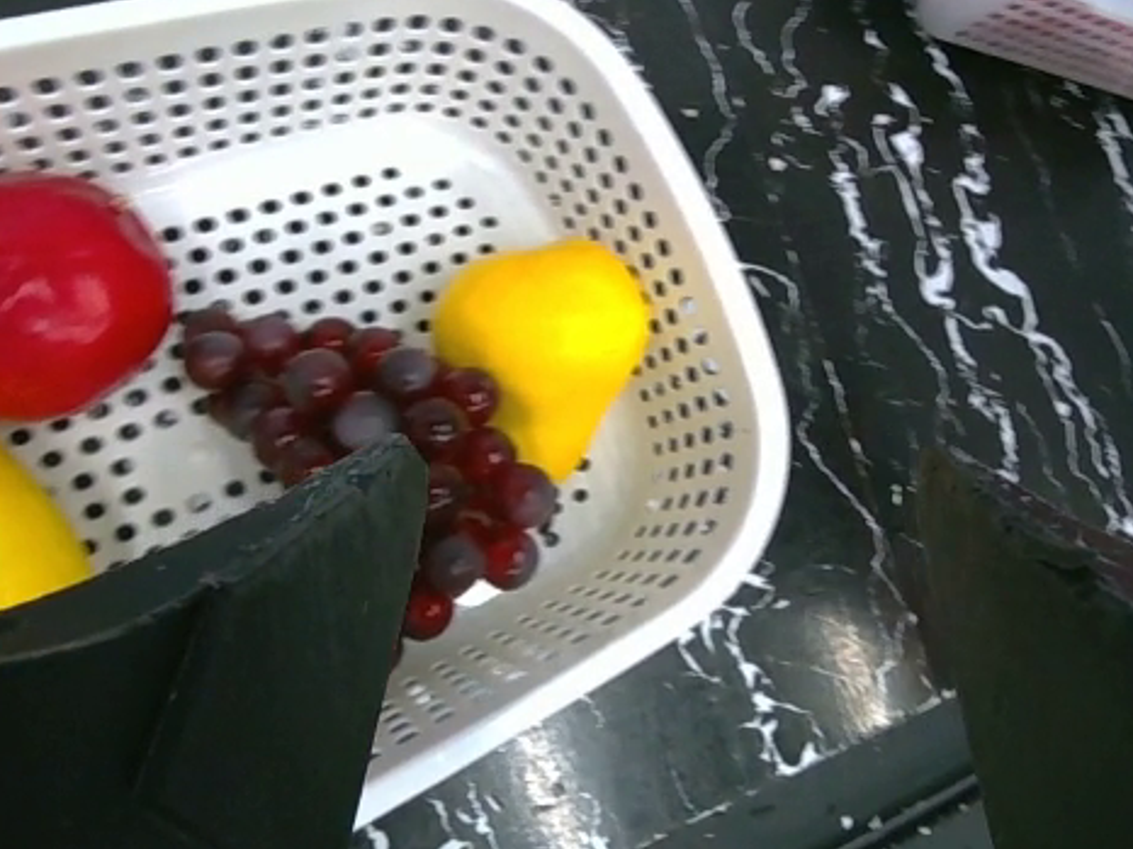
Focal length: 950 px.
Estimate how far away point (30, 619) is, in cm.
7.5
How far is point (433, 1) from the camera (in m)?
0.327
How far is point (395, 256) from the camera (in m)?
0.371
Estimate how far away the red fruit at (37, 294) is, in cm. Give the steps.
Actual size ≈ 7.1 cm
Edge pixels: (37, 176), (37, 419)
Apparent size = 419 - 176 = 243 px
Depth = focal length * actual size / apparent size = 950 * 7.1 / 243 = 27.8 cm
